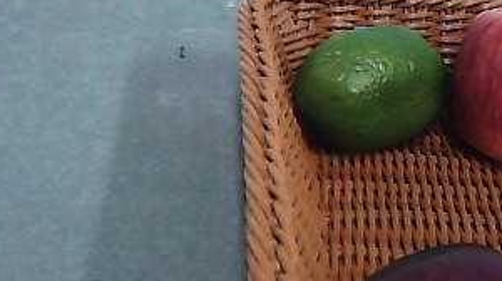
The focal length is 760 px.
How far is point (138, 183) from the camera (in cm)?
35.0
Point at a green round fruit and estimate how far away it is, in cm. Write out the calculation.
Location: (370, 84)
Endpoints: (360, 27), (380, 147)
Size in the image = sqrt((380 - 360)^2 + (147 - 27)^2) = 122 px
True size: about 5.6 cm
Distance from the camera = focal length * true size / size in the image = 760 * 5.6 / 122 = 34.9 cm
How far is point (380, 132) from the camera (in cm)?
34.6
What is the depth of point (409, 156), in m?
0.369
